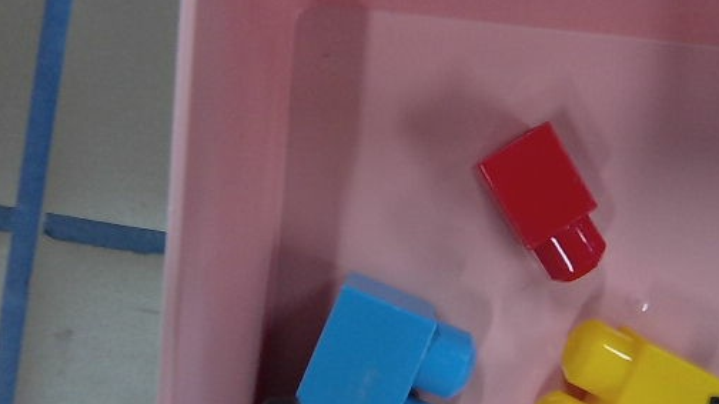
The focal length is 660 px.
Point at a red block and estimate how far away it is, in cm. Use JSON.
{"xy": [541, 199], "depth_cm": 27.1}
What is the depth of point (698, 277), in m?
0.301
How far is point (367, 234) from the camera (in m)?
0.294
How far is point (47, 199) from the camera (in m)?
0.287
